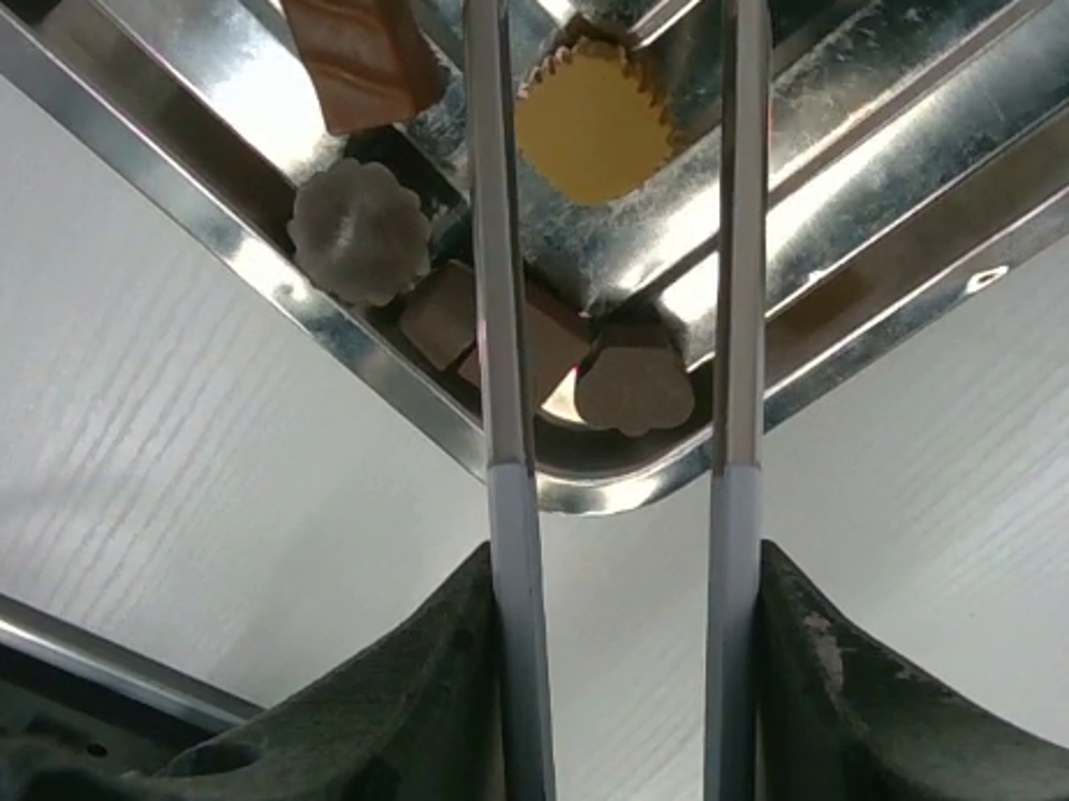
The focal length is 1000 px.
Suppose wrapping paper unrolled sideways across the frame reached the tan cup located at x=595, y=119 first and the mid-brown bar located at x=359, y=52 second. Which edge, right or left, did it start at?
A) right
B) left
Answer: A)
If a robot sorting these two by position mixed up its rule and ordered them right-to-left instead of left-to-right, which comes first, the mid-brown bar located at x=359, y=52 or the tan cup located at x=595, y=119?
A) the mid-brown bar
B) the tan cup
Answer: B)
